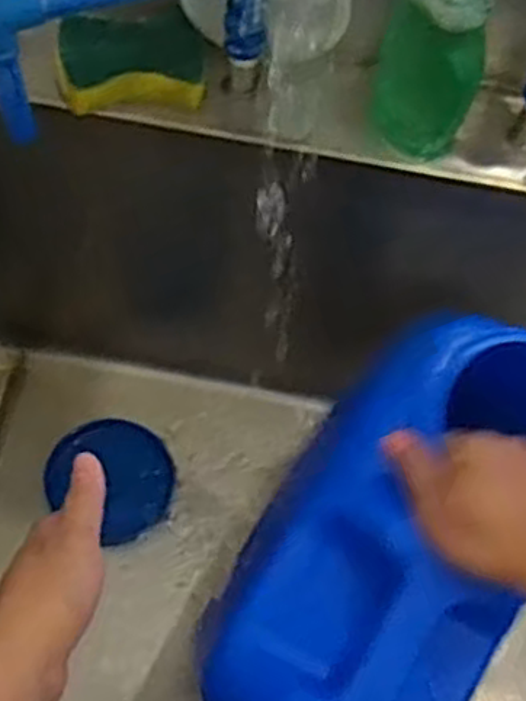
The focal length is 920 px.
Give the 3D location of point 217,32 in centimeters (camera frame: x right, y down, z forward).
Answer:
(-3.1, -21.4, 62.7)

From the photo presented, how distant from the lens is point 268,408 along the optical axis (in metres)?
0.984

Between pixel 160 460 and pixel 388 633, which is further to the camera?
pixel 160 460

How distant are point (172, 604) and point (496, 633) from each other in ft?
1.215

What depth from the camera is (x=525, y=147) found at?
0.660 meters

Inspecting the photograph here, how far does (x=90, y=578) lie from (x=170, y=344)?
1.720ft

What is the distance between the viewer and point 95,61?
64.1cm

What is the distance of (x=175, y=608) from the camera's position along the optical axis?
855 mm

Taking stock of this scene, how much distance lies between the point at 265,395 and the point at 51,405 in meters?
0.232

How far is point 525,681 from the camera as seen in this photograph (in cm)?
85.2

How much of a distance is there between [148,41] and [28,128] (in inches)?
4.26

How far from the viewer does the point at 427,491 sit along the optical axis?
0.513m

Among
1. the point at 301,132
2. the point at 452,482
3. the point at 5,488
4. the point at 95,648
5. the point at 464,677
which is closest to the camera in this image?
the point at 452,482

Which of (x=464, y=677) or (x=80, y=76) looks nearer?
(x=464, y=677)

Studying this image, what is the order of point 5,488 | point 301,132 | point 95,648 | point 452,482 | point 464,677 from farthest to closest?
1. point 5,488
2. point 95,648
3. point 301,132
4. point 464,677
5. point 452,482

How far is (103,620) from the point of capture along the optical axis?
847 mm

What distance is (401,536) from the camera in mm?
530

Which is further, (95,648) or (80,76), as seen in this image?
(95,648)

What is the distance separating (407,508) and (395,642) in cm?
7.7

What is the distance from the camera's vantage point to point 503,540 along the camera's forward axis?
0.476m

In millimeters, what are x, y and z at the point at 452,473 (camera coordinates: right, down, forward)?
(105, 69, 507)

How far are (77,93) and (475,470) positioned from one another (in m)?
0.366

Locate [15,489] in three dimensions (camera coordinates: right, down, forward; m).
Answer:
(-0.256, 0.144, 0.932)
